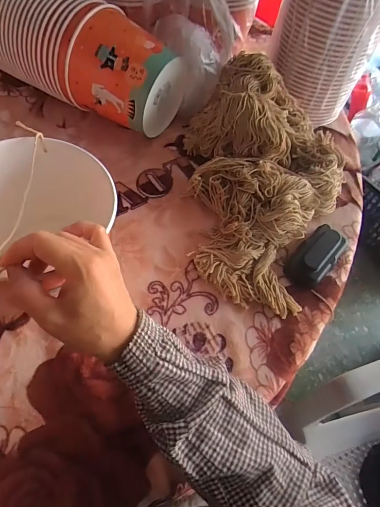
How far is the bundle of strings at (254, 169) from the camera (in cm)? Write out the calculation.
Endpoints: (263, 54), (263, 305)
Actual size: about 36.1 cm
Size in pixels = 305 - 54 = 251 px
Focal length: about 320 px
Distance = focal length * actual size / size in pixels = 320 * 36.1 / 251 = 46.0 cm
